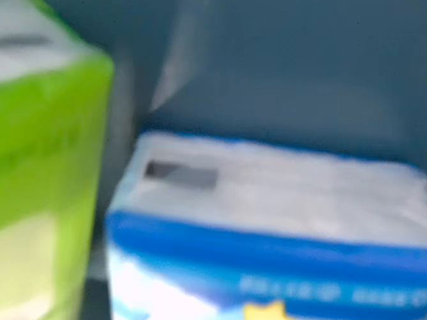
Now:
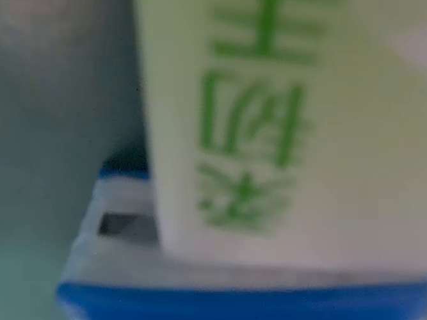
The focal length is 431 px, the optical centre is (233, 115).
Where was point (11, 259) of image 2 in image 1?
out of view
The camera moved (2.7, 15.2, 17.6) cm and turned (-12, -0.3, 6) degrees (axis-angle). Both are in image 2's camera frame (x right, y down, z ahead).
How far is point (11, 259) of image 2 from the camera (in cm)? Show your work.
In image 1: out of view, so can't triangulate
Depth ≈ 9.3 cm
